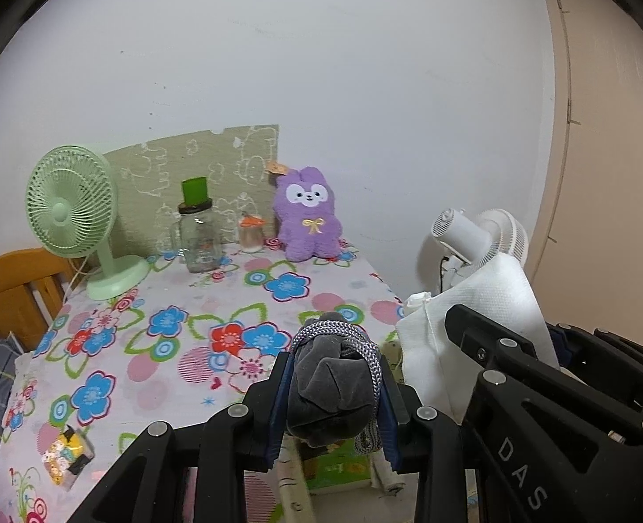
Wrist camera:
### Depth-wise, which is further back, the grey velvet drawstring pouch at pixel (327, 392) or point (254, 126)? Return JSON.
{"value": "point (254, 126)"}

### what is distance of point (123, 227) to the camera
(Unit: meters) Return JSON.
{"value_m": 0.556}

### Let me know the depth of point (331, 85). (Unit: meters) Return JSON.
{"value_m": 0.556}

